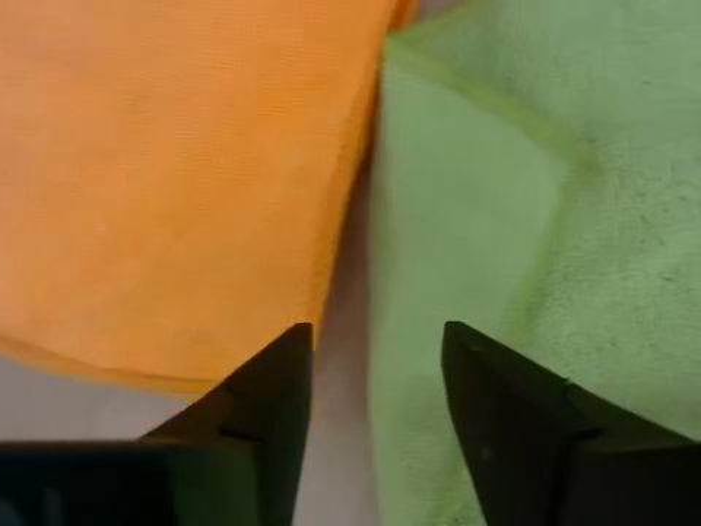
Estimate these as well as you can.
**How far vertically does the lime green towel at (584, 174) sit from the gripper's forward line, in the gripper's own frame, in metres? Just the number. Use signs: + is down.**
-0.034

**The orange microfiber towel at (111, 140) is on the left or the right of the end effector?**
left

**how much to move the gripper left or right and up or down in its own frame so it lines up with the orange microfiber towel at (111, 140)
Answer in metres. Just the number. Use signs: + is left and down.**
[0.085, -0.041]

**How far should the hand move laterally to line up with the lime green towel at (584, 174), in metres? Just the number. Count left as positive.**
-0.065

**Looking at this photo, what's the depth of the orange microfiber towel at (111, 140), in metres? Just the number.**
0.160

